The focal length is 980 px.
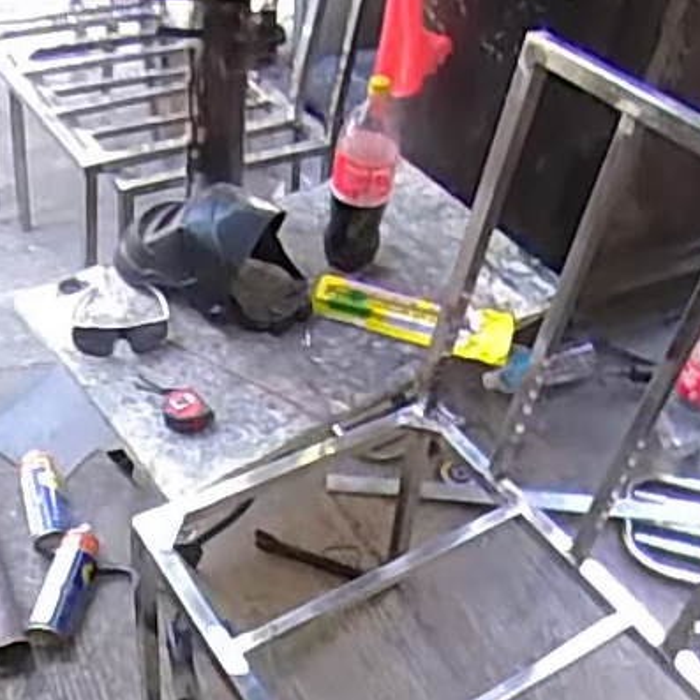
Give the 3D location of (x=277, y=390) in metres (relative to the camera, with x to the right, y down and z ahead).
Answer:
(-0.112, 0.061, 1.479)

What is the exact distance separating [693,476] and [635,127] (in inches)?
48.61

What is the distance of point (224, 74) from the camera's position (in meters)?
1.68

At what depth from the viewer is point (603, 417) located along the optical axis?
219.0cm

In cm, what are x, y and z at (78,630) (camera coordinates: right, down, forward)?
(-46.0, 47.2, 163.0)

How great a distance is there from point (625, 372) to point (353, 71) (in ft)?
3.22

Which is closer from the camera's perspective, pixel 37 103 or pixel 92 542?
pixel 92 542

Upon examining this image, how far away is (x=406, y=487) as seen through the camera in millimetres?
1861

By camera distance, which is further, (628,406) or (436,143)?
(628,406)

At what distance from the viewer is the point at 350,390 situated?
1518 mm

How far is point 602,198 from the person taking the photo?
117.7 cm

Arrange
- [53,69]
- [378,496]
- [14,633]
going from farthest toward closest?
[53,69] → [378,496] → [14,633]

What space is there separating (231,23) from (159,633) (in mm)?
1001

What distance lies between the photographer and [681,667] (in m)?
1.20

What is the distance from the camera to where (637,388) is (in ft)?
7.46

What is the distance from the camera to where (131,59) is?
229.6 centimetres

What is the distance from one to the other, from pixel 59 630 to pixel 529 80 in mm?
1138

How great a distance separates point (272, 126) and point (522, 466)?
89.0 centimetres

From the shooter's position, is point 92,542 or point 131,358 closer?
point 131,358

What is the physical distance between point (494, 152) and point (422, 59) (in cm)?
65.2

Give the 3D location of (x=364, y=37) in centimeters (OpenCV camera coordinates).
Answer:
(3.1, -77.5, 243.5)

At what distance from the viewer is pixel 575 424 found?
2.15 metres

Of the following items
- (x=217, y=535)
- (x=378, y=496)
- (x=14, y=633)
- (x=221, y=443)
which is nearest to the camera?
(x=221, y=443)
